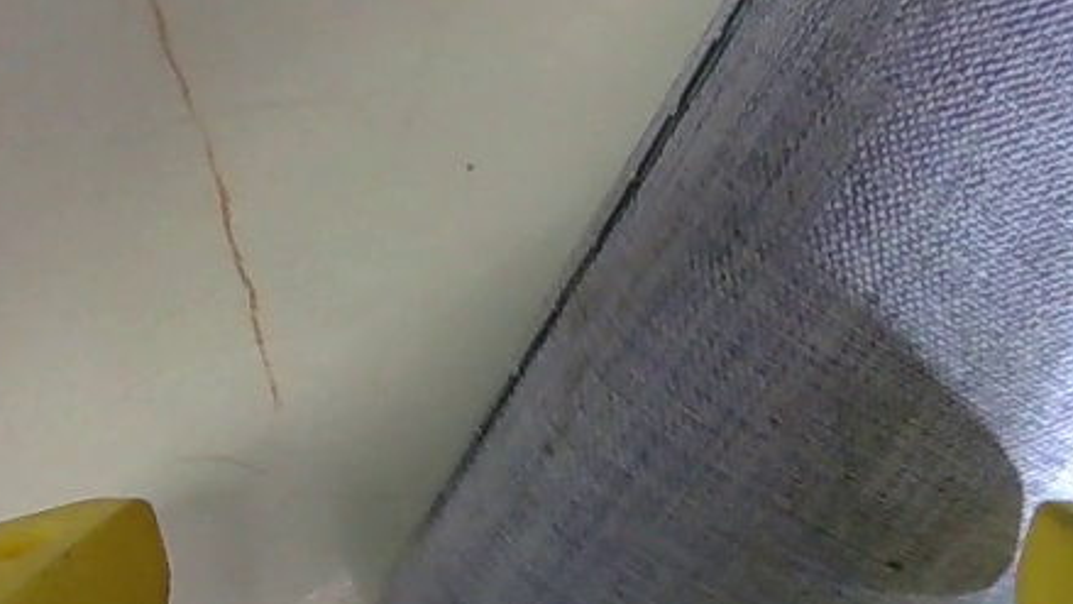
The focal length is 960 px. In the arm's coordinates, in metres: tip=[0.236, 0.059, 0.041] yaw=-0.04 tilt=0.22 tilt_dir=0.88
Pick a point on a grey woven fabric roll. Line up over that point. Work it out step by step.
Grey woven fabric roll: pixel (883, 184)
Where the gripper would land: (582, 495)
Offset right in the image ≈ 0.030 m
Offset up in the image ≈ 0.035 m
Image right, in the arm's axes = (cos(yaw), sin(yaw)) = (cos(-0.04), sin(-0.04)) = (0.999, -0.040)
Image up, in the arm's axes = (-sin(yaw), cos(yaw)) = (0.040, 0.999)
Move = offset right · image right + offset up · image up = 0.030 · (0.999, -0.040) + 0.035 · (0.040, 0.999) = (0.031, 0.034) m
New position = tip + move = (0.236, 0.059) + (0.031, 0.034) = (0.267, 0.093) m
Distance to move = √(0.031² + 0.034²) = 0.046 m
Lined up to begin with (within 0.02 m)? 0.046 ≥ 0.02, so no
